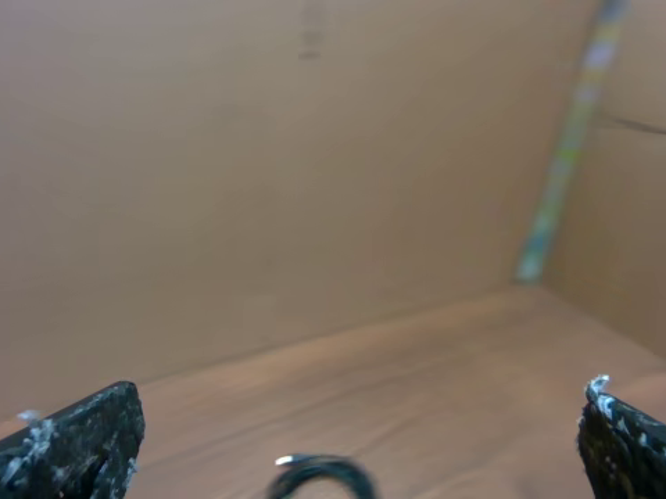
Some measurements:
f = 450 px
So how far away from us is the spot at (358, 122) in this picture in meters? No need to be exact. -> 0.76 m
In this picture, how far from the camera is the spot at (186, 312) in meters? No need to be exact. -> 0.75 m
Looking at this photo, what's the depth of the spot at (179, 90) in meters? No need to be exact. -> 0.62 m
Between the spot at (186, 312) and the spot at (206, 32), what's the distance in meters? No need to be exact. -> 0.42 m
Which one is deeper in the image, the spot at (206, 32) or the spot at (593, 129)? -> The spot at (593, 129)
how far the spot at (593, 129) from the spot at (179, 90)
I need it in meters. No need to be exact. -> 0.87 m
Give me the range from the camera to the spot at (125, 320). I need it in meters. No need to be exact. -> 0.71 m
